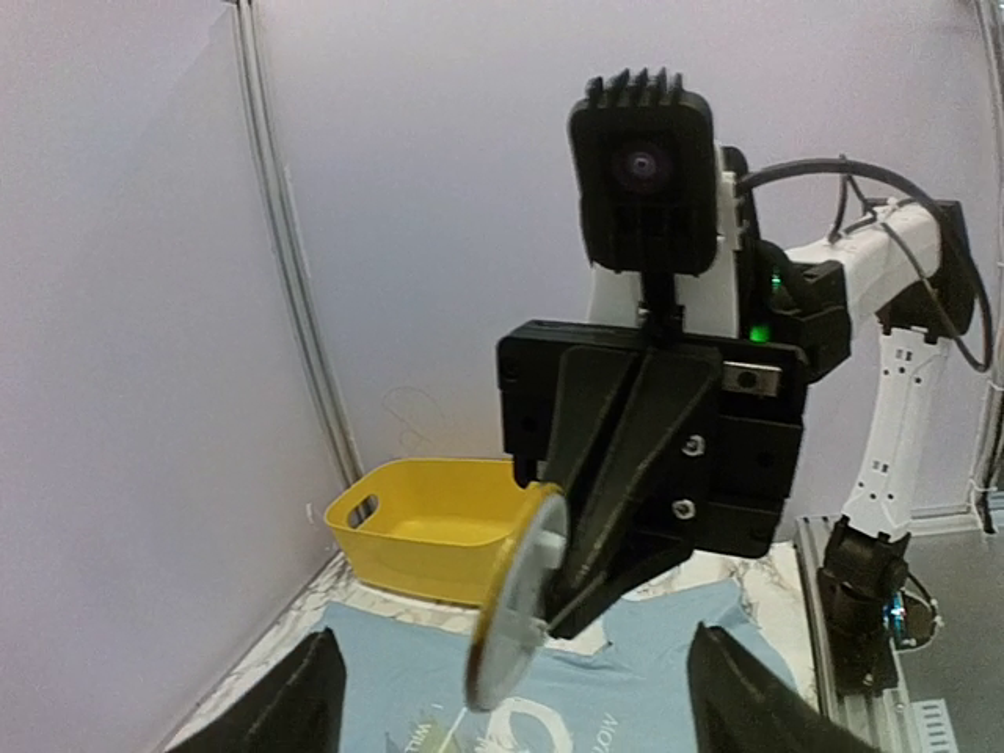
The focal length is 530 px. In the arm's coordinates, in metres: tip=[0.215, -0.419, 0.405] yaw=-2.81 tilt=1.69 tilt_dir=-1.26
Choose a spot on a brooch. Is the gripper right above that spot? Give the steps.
Brooch: pixel (516, 603)
Going straight down, the gripper lands at: (516, 662)
Offset right in the picture: about 0.003 m
Offset up in the picture: about -0.003 m
Picture right, in the arm's axes = (cos(yaw), sin(yaw)) = (cos(-2.81), sin(-2.81)) = (-0.946, -0.326)
Picture up, in the arm's axes = (-sin(yaw), cos(yaw)) = (0.326, -0.946)
Move = offset right * picture right + offset up * picture up = 0.003 * (-0.946, -0.326) + (-0.003) * (0.326, -0.946) = (-0.004, 0.002) m
Goal = tip + move = (0.215, -0.419) + (-0.004, 0.002) = (0.211, -0.417) m
Length of the move = sqrt((-0.004)^2 + 0.002^2) = 0.004 m
Lined up (within 0.02 m)? 0.004 < 0.02, so yes
